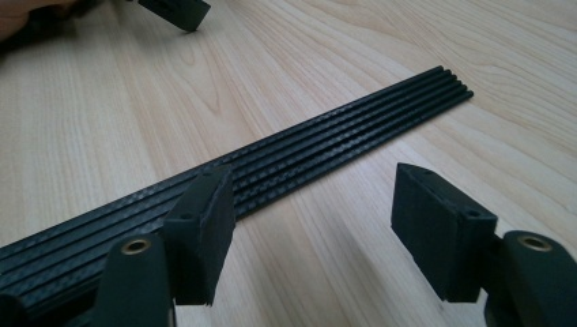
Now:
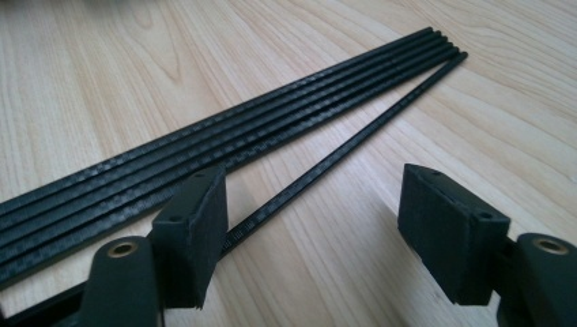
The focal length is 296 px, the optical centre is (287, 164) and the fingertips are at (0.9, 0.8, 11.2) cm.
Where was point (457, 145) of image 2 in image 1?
[463, 174]
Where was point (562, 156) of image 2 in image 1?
[560, 187]
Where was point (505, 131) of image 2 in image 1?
[507, 163]
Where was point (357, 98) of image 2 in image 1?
[373, 131]
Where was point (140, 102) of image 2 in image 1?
[186, 131]
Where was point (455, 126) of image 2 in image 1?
[460, 156]
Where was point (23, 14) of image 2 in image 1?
[89, 53]
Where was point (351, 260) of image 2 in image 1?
[367, 275]
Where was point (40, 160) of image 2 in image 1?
[106, 180]
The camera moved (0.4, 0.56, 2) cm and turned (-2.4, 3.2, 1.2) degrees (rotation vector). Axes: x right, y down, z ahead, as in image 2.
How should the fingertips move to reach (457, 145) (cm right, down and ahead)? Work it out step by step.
Same point in image 1: (463, 174)
Lens distortion: small
With the camera's turn undone = (463, 174) rotated by (2.4, -3.2, -1.2) degrees = (441, 158)
Shift in x = 441 - 457 = -16 px
Pixels from centre = 441 - 287 = 154 px
Depth = (focal length · move right - pixels from centre · move ahead) / shift = (296 · 0.4 - 154 · 2) / (-16) = (118.4 - 308) / (-16) = -189.6 / (-16) = 11.8 cm
Right of the camera = (x - centre x) · depth / focal length = (457 - 287) · 11.8 / 296 = 6.8 cm
Down from the camera = (y - centre y) · depth / focal length = (145 - 164) · 11.8 / 296 = -0.8 cm
Offset = (right, down, depth) - fingertips = (6.8, -0.8, 11.8) - (0.9, 0.8, 11.2) = (5.9, -1.6, 0.6) cm
Is that point where the fingertips would close? no
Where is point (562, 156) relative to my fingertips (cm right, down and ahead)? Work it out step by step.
Same point in image 1: (560, 187)
Lens distortion: small
With the camera's turn undone = (560, 187) rotated by (2.4, -3.2, -1.2) degrees = (531, 168)
Shift in x = 531 - 562 = -31 px
Pixels from centre = 531 - 287 = 244 px
Depth = (focal length · move right - pixels from centre · move ahead) / shift = (296 · 0.4 - 244 · 2) / (-31) = (118.4 - 488) / (-31) = -369.6 / (-31) = 11.9 cm
Right of the camera = (x - centre x) · depth / focal length = (562 - 287) · 11.9 / 296 = 11.1 cm
Down from the camera = (y - centre y) · depth / focal length = (156 - 164) · 11.9 / 296 = -0.3 cm
Offset = (right, down, depth) - fingertips = (11.1, -0.3, 11.9) - (0.9, 0.8, 11.2) = (10.2, -1.1, 0.7) cm
Is that point where the fingertips would close? no
